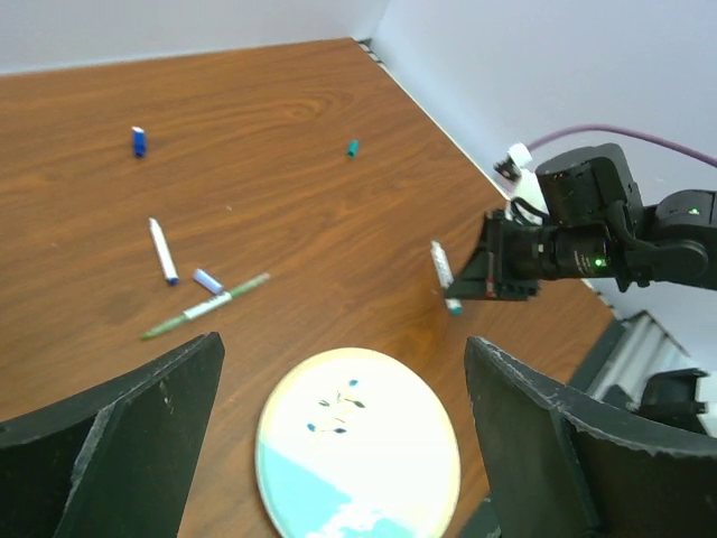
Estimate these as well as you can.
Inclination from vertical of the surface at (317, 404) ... 89°
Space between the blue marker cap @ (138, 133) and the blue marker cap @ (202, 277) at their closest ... 16.7cm
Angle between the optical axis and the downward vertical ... 40°
